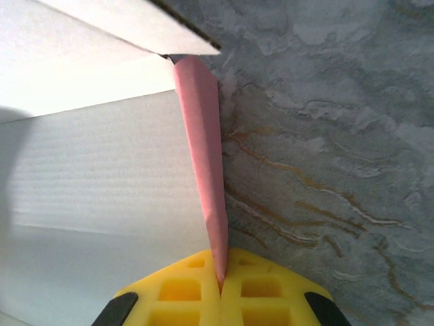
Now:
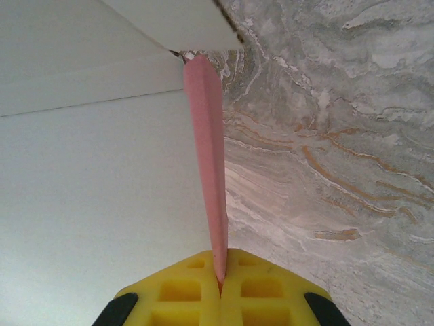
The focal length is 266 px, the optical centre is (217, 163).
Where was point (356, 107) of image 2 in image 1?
[271, 98]
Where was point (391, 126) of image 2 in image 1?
[316, 126]
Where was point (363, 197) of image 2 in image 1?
[278, 223]
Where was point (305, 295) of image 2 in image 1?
on the gripper
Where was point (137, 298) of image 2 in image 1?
on the gripper
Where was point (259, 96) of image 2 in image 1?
hidden
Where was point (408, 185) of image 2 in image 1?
[334, 207]
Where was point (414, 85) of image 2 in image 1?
[346, 71]
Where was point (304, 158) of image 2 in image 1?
hidden
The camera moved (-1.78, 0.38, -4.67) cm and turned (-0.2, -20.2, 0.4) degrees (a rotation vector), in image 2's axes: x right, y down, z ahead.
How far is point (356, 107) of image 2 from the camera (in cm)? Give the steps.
In image 1: (271, 98)
Lens distortion: small
With the camera's turn undone = (271, 98) rotated by (0.2, 20.2, -0.4) degrees = (381, 86)
Shift in x = 381 − 356 = 25 px
Pixels from centre = 381 − 217 = 164 px
Depth = (focal length × move right − pixels from centre × move ahead) ÷ shift = (266 × (-1.78) − 164 × (-4.67)) ÷ 25 = (-473.48 − (-765.88)) ÷ 25 = 292.4 ÷ 25 = 11.7 cm
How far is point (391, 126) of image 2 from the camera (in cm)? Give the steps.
In image 1: (316, 126)
Lens distortion: small
With the camera's turn undone = (316, 126) rotated by (0.2, 20.2, -0.4) degrees = (445, 115)
Shift in x = 445 − 391 = 54 px
Pixels from centre = 445 − 217 = 228 px
Depth = (focal length × move right − pixels from centre × move ahead) ÷ shift = (266 × (-1.78) − 228 × (-4.67)) ÷ 54 = (-473.48 − (-1064.76)) ÷ 54 = 591.28 ÷ 54 = 10.9 cm
